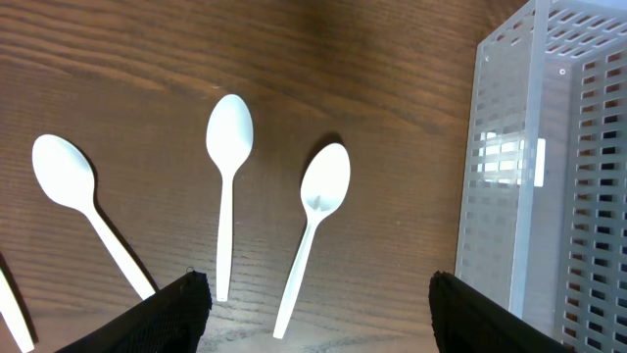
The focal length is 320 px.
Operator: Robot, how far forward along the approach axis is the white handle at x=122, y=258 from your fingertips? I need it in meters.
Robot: 0.126m
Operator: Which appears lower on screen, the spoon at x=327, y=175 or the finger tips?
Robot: The finger tips
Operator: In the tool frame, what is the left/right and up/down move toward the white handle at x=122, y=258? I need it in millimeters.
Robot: 153mm to the left / 96mm down
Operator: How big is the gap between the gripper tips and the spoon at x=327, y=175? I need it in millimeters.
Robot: 173mm
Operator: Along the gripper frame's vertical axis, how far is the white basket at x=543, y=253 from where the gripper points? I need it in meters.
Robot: 0.125m down
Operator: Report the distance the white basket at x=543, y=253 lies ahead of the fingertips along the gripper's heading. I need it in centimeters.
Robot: 16.7cm
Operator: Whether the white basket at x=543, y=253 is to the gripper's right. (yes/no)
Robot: Yes
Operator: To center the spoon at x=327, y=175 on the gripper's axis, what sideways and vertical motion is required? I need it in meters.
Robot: 0.010m to the right / 0.042m down
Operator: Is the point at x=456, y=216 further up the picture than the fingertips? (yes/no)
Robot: Yes
